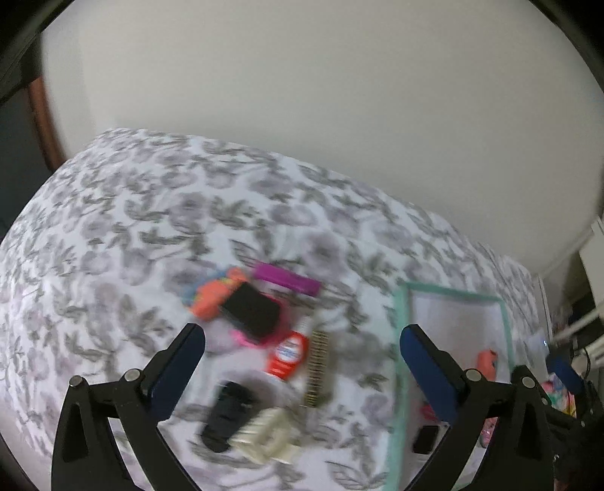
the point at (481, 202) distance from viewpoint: 35.5 cm
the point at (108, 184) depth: 31.0 cm
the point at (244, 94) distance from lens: 35.0 cm
